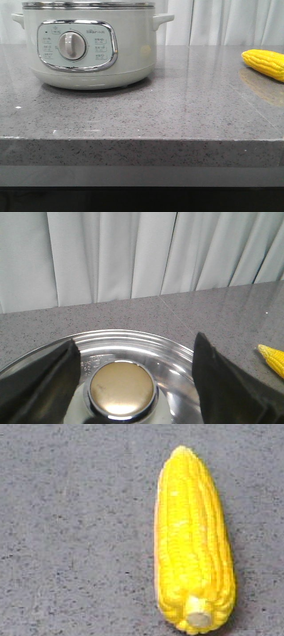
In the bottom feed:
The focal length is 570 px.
<question>What depth would a depth sensor at the camera report for the corn at [195, 542]?</question>
<answer>35.5 cm</answer>
<question>Would the corn at [195, 542] make it through a 9.5 cm-wide passage?</question>
<answer>Yes</answer>
